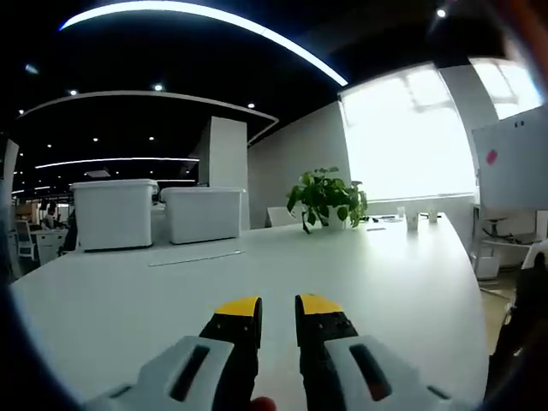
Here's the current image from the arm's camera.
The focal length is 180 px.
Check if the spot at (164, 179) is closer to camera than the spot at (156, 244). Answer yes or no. No.
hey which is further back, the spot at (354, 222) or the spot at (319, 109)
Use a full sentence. Measured from the camera, the farther of the spot at (354, 222) and the spot at (319, 109) is the spot at (319, 109).
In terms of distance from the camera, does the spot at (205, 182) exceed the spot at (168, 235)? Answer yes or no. Yes.
